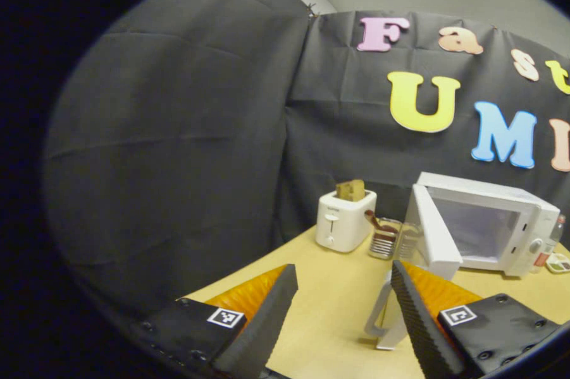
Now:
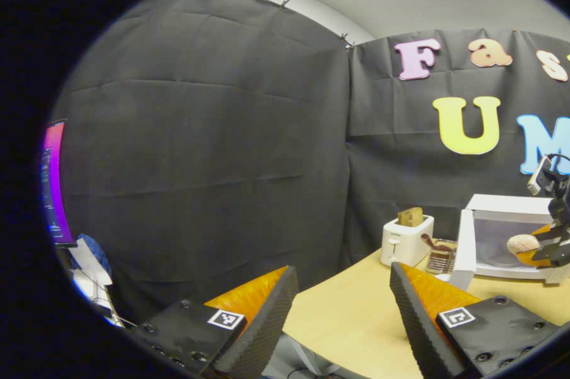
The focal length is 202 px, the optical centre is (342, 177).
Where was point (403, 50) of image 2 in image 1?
[369, 23]
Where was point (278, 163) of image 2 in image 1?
[205, 121]
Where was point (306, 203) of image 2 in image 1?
[233, 171]
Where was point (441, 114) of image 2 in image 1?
[394, 87]
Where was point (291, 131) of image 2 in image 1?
[227, 86]
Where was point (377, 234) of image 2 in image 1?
[311, 208]
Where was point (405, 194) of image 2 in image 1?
[343, 166]
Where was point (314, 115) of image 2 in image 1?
[255, 73]
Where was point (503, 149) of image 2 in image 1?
[456, 131]
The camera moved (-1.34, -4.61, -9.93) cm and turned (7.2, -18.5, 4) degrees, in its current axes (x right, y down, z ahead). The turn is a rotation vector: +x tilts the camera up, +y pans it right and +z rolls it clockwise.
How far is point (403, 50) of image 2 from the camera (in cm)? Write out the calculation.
Match in image 1: (369, 23)
Lens distortion: too large to triangulate
Estimated depth ≈ 102.9 cm
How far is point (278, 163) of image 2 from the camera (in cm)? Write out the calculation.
Match in image 1: (205, 121)
Lens distortion: too large to triangulate
Estimated depth ≈ 80.5 cm
